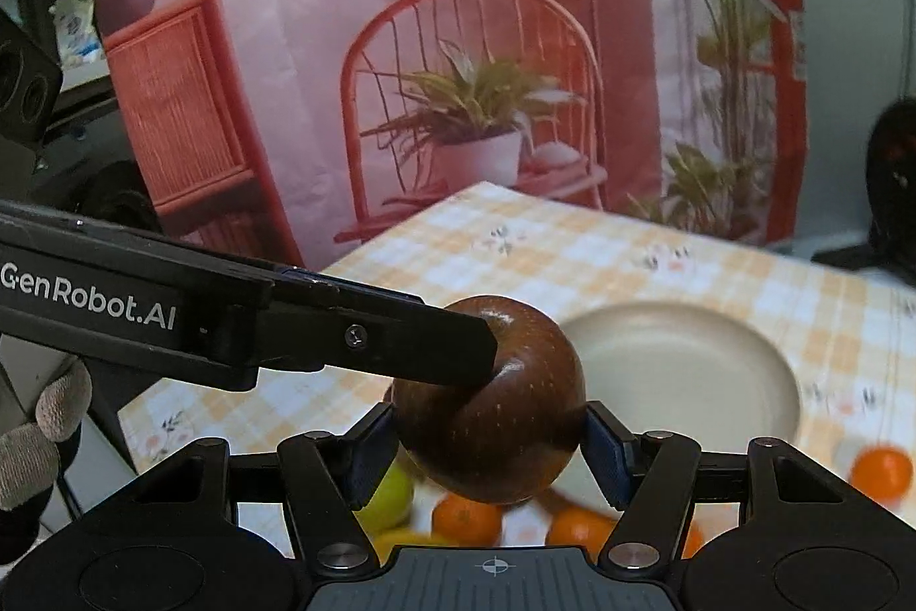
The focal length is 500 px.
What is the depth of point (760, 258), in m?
0.46
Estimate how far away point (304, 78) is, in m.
0.63
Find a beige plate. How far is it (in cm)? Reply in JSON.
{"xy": [683, 368], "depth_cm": 34.0}
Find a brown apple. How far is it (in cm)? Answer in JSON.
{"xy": [495, 443], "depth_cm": 12.0}
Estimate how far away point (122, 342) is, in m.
0.06
